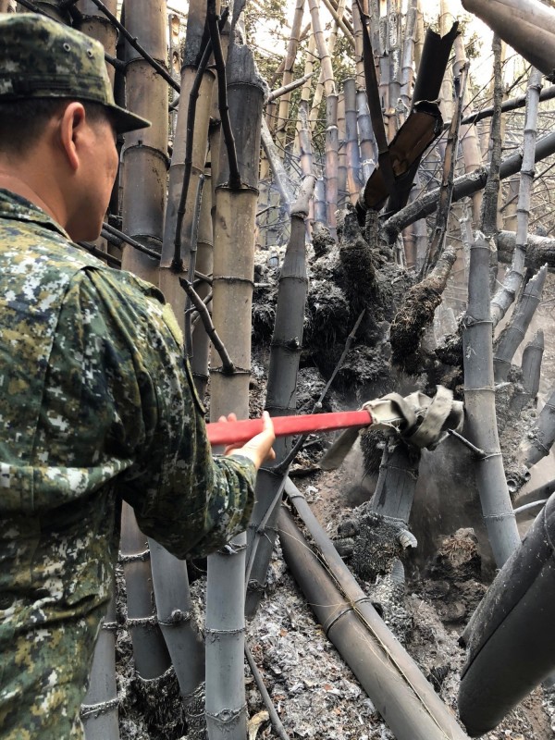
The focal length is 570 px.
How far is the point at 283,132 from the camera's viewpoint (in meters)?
6.55

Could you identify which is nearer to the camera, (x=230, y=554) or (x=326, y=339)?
(x=230, y=554)

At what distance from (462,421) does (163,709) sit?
185 cm

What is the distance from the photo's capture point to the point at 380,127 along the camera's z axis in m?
3.11

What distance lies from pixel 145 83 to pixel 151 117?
0.14m

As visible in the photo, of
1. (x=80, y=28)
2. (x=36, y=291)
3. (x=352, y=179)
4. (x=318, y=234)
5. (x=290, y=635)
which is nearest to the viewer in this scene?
(x=36, y=291)

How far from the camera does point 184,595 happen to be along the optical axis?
2.18 metres

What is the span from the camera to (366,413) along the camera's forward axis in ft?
6.84

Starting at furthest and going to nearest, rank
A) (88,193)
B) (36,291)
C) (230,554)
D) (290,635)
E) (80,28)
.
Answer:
(290,635), (80,28), (230,554), (88,193), (36,291)

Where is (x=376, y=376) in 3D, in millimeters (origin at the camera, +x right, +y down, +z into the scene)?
(675, 48, 3924)

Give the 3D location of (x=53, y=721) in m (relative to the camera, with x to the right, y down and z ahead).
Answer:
(-0.32, 0.51, 0.82)

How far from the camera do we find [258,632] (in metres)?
2.71

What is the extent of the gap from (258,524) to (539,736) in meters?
1.69

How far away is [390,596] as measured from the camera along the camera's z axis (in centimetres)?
285

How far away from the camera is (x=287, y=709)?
7.95ft

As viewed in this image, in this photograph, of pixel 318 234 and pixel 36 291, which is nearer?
pixel 36 291

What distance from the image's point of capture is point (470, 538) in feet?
10.9

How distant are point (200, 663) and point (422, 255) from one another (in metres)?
4.30

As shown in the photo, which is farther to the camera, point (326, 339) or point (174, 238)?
point (326, 339)

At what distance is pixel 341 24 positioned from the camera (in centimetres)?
600

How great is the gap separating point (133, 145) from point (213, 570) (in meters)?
1.56

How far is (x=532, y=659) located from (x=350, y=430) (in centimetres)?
117

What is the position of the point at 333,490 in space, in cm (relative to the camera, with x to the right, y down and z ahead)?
(36, 77, 365)
